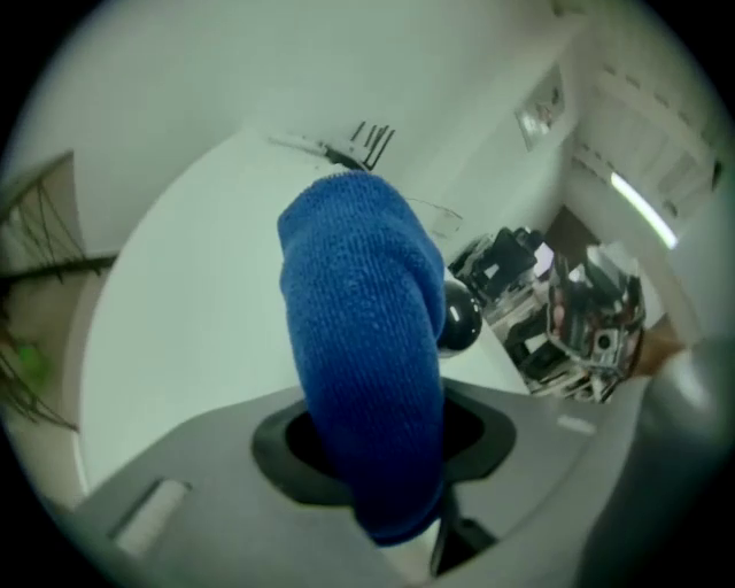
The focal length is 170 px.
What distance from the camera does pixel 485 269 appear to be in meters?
1.693

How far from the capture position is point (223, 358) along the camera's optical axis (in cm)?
11.0

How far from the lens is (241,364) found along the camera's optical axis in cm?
11.6

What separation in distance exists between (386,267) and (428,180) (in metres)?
1.211

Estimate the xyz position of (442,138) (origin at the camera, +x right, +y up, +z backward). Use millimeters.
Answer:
(412, 944, -808)

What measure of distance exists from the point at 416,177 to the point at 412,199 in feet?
0.494

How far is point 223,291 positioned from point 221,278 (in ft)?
0.056

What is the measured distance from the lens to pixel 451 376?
210 mm

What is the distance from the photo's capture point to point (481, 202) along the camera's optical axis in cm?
113.5

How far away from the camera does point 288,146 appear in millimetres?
507

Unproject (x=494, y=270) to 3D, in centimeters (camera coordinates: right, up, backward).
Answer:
(125.5, 23.3, -160.8)

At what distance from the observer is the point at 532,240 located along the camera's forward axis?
1325 millimetres

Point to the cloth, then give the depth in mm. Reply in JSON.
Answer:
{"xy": [361, 333], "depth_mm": 53}

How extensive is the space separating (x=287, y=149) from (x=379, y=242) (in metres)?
0.718

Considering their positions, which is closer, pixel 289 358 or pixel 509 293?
pixel 289 358

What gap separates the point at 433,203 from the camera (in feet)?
3.254

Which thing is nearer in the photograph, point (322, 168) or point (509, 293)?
point (322, 168)

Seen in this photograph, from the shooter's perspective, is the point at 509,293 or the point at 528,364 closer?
the point at 528,364
